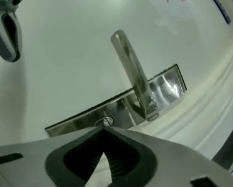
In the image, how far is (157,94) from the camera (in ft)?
0.597

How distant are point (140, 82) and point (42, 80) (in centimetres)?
19.4

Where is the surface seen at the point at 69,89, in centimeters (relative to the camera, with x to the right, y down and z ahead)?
(-9.4, -0.6, 16.8)

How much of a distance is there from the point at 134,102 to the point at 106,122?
6.3 cm

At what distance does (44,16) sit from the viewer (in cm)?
13.7

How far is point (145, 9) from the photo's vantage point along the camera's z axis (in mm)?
171

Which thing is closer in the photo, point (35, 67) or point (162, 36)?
point (35, 67)

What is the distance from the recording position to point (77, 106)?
0.172m

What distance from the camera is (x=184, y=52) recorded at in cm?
19.6

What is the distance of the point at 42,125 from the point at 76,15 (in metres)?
0.262

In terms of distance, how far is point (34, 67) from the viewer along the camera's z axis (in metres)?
0.152

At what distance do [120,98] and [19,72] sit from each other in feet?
0.791

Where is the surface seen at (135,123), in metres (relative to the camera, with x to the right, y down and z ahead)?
(0.037, 0.057, 0.176)

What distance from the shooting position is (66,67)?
164 millimetres

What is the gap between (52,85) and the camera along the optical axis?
0.533ft

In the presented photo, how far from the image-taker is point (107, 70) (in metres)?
0.175

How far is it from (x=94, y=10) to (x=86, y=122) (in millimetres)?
241

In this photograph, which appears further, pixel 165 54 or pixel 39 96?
pixel 165 54

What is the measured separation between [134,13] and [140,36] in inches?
2.45

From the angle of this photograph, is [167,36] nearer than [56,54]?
No

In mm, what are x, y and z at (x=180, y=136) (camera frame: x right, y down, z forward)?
(129, 87, 162)
